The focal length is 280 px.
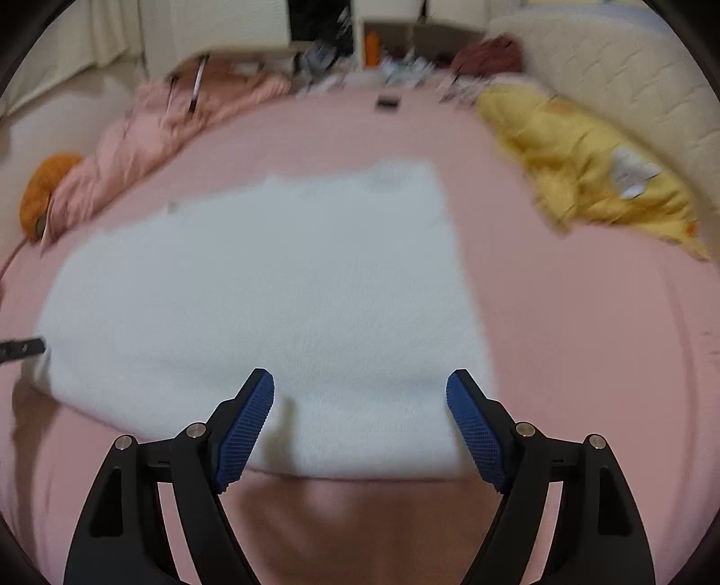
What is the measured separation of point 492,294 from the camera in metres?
0.19

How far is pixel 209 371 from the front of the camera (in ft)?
0.51

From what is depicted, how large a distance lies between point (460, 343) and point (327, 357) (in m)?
0.08

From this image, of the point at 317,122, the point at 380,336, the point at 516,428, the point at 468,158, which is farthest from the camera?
the point at 317,122

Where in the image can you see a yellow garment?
(585, 171)

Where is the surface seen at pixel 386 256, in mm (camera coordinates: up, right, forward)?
(34, 21, 208)

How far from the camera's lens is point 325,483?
0.391ft

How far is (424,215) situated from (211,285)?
0.20 metres

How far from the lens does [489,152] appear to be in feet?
1.29

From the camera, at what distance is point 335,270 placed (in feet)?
0.67

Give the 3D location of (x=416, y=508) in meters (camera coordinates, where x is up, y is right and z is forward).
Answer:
(-0.103, 0.029, 0.107)

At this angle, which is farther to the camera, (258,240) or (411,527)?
(258,240)

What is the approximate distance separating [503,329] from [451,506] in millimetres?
120

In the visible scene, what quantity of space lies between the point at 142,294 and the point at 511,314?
32.2 centimetres

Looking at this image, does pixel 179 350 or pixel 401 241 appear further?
pixel 401 241

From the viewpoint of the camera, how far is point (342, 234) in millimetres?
231

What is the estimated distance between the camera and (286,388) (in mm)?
149

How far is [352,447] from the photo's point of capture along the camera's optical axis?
0.12 metres
